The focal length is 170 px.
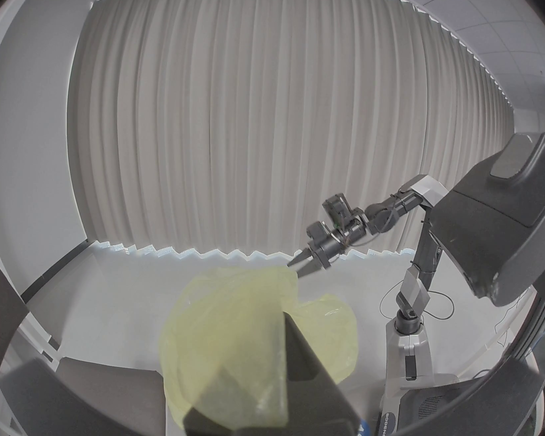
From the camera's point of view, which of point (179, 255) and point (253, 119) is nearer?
point (253, 119)

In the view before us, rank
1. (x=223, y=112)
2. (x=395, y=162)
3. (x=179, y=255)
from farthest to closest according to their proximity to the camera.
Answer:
(x=179, y=255), (x=395, y=162), (x=223, y=112)

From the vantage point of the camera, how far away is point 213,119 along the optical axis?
1.113m

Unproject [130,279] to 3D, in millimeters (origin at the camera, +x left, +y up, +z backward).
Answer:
(1126, -481, -1061)

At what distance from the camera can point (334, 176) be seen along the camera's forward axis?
1.304 m

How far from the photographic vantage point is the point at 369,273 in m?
1.364

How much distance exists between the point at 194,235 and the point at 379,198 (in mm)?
1648

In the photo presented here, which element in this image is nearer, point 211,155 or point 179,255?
point 211,155

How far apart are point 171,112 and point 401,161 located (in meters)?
1.881

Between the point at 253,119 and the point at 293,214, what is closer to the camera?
the point at 253,119

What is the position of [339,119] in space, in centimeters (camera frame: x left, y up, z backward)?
(-49.9, 72.9, -112.9)

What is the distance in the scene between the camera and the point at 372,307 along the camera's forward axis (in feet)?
3.315

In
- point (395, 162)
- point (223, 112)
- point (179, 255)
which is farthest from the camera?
point (179, 255)

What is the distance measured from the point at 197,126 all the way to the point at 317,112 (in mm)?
876

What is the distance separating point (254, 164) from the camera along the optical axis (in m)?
1.259

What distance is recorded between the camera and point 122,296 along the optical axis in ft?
2.935

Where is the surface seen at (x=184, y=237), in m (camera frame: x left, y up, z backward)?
(0.788, -0.168, -1.428)

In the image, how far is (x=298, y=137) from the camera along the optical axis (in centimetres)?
118.6

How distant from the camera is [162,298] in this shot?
3.174 feet

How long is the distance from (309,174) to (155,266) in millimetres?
1495

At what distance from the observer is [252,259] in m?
1.503

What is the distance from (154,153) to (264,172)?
0.905 meters

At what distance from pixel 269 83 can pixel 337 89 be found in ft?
1.614
